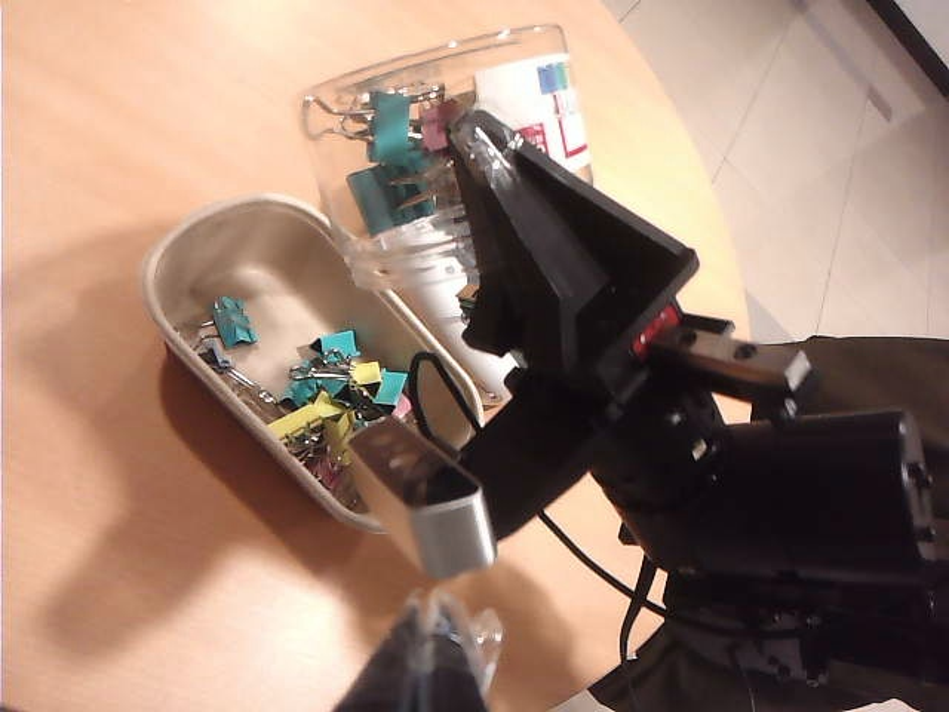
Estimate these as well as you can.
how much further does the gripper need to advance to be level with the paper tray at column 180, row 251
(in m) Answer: 0.244 m
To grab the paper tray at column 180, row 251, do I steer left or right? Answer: left
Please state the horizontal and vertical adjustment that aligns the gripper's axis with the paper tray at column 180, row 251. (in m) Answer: left: 0.141 m / down: 0.034 m
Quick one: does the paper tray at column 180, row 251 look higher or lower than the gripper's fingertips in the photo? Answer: higher
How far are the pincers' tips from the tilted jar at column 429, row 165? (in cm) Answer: 15.1 cm
